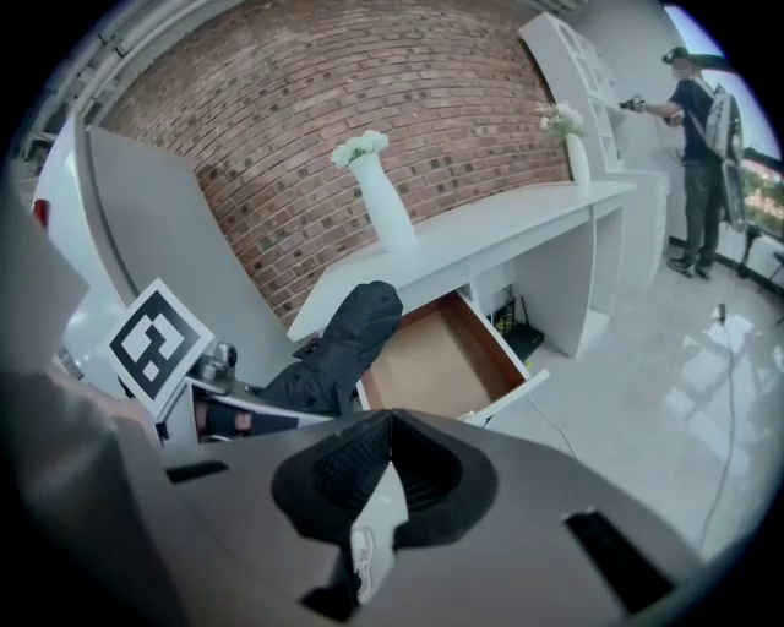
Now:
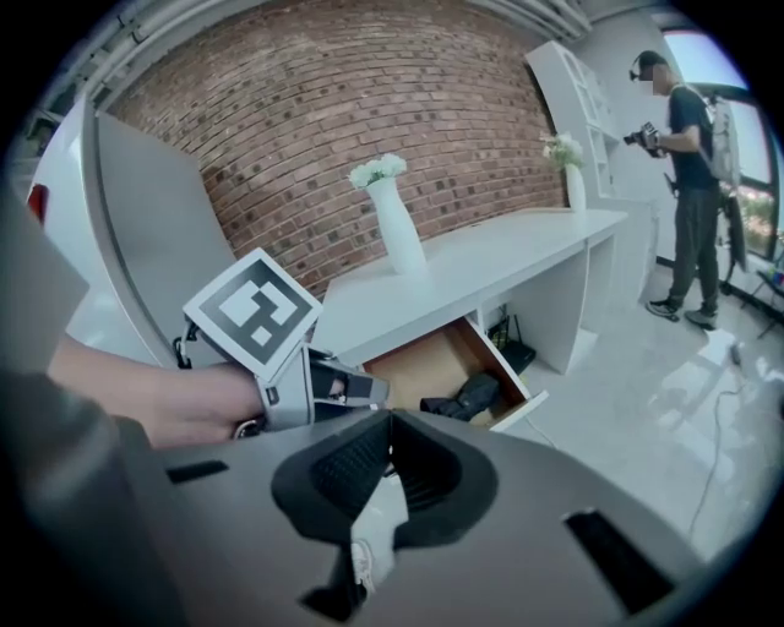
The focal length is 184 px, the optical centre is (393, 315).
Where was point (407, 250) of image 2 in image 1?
[395, 227]
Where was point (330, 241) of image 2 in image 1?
[324, 228]
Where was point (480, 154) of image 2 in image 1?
[476, 131]
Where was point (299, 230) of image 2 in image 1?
[293, 219]
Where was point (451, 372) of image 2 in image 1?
[448, 355]
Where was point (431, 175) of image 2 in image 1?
[425, 154]
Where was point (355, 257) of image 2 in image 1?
[351, 242]
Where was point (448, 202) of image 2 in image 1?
[445, 181]
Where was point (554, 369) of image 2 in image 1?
[563, 352]
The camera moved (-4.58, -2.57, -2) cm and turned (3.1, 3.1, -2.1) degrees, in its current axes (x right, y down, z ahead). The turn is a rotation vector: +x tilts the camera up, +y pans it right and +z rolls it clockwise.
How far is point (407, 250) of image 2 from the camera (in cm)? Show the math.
Match in image 1: (395, 227)
Lens distortion: small
Corrected for the turn = (395, 227) rotated by (-3.1, -3.1, 2.1) degrees = (388, 239)
Parallax in x = 388 - 407 = -19 px
Pixels from centre = 388 - 393 = -5 px
Depth = (focal length * move right - pixels from centre * move ahead) / parallax = (184 * (-4.58) - (-5) * (-2)) / (-19) = (-842.72 - 10) / (-19) = -852.72 / (-19) = 44.9 cm
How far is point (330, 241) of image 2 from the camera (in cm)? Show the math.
Match in image 1: (324, 228)
Lens distortion: too large to triangulate
Estimated depth ≈ 74.0 cm
